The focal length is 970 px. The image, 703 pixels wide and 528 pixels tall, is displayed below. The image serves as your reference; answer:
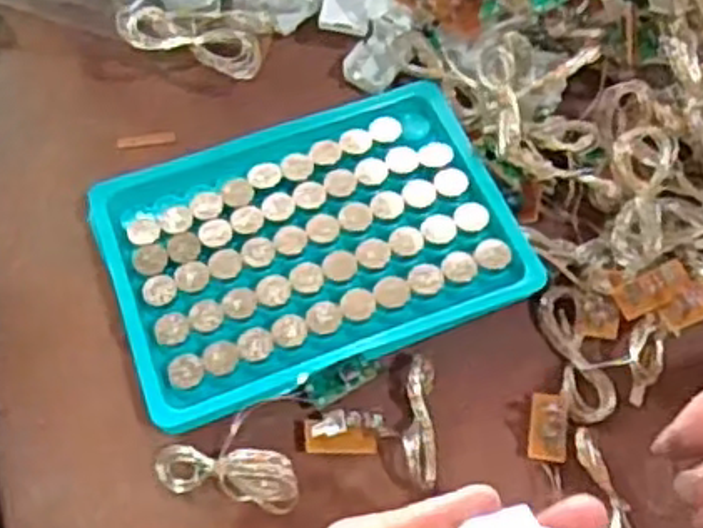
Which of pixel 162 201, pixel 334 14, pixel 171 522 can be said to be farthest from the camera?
pixel 334 14

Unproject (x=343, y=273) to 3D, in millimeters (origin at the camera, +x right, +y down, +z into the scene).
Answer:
(-3, 3, 318)

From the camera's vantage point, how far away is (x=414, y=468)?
290mm

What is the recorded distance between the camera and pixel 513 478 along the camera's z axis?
0.301m

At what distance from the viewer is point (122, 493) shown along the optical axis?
30.0 cm

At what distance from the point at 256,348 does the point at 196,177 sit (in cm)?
7.3

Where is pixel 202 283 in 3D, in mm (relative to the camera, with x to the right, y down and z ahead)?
(-49, 6, 320)

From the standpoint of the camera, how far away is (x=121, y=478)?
30.3cm

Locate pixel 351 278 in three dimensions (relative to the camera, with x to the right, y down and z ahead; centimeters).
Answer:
(0.0, 0.5, 31.8)

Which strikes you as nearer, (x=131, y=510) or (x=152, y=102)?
(x=131, y=510)

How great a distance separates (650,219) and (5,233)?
223 mm

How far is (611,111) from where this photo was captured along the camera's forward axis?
331mm

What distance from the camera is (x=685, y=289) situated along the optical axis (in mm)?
303

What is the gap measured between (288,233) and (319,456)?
0.247 feet

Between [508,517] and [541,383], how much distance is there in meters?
0.100

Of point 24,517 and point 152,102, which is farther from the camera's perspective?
point 152,102

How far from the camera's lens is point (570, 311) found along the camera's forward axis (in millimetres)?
322

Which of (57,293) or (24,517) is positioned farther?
(57,293)

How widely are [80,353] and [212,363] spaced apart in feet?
0.172

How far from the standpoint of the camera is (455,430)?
0.308 meters

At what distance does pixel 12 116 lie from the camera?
380mm

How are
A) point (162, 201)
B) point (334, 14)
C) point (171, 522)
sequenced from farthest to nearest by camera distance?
1. point (334, 14)
2. point (162, 201)
3. point (171, 522)

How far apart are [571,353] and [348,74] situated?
0.140 m
